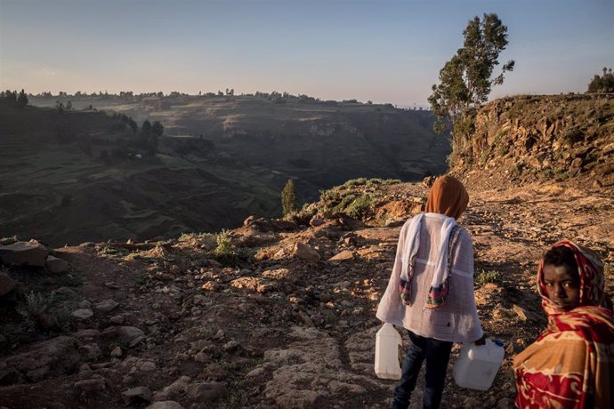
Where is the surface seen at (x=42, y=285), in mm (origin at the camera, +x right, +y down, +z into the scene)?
(-3537, 1088, 5094)

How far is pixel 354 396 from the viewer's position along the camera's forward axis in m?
3.14

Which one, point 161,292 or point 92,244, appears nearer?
point 161,292

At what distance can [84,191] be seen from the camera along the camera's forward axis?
48.8 metres

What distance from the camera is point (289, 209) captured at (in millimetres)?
34438

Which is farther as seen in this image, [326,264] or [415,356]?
[326,264]

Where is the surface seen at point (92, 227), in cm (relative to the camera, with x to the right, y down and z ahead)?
(-2478, 263, 4416)

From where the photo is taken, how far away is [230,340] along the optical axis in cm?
408

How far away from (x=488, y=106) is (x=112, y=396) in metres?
19.9

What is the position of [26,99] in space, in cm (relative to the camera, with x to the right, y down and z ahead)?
(-5269, -1979, 7156)

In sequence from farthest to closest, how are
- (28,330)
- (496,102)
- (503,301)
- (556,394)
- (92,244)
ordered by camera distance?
(496,102)
(92,244)
(503,301)
(28,330)
(556,394)

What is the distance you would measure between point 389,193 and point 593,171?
6.15 metres

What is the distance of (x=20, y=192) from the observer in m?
45.3

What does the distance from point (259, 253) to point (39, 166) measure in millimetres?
60619

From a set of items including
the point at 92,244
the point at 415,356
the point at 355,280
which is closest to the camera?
the point at 415,356

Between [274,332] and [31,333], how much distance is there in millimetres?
2571

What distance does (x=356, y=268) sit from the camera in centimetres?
637

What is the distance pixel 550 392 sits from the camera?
5.65 ft

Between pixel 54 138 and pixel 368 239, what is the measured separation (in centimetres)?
7517

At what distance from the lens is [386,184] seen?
1794cm

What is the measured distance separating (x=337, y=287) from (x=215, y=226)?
50.2m

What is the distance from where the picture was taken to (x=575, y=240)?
7.17 metres

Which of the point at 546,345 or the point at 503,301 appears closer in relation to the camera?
the point at 546,345
